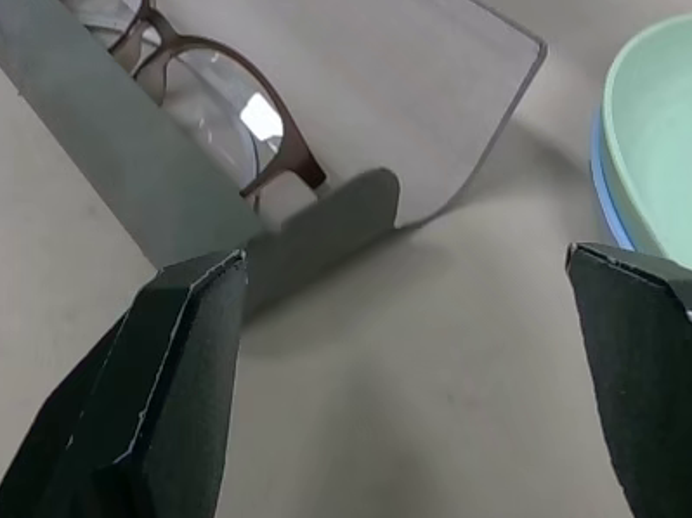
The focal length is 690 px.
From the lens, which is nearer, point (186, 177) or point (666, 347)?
point (666, 347)

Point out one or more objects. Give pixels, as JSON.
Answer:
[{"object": "glasses", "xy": [191, 45]}]

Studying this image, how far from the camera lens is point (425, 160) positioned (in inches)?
7.77

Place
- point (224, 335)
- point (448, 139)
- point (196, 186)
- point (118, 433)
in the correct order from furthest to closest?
point (448, 139), point (196, 186), point (224, 335), point (118, 433)

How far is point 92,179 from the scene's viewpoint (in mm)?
165

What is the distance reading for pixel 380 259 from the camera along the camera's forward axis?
177mm

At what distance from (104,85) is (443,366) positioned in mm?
110

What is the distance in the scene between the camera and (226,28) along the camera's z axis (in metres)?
0.228

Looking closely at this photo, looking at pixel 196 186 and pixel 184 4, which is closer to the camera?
pixel 196 186

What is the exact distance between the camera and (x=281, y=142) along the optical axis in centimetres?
17.6

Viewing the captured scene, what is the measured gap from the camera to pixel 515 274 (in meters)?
0.182

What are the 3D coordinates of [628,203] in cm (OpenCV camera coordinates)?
(6.6, -1.3, 16.0)

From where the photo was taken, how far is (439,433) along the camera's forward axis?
149 mm

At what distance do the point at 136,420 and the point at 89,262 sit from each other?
112mm

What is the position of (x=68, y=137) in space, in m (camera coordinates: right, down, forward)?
(-0.070, -0.031, 0.170)

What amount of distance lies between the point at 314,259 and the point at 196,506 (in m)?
0.092

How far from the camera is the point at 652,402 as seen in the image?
0.079m
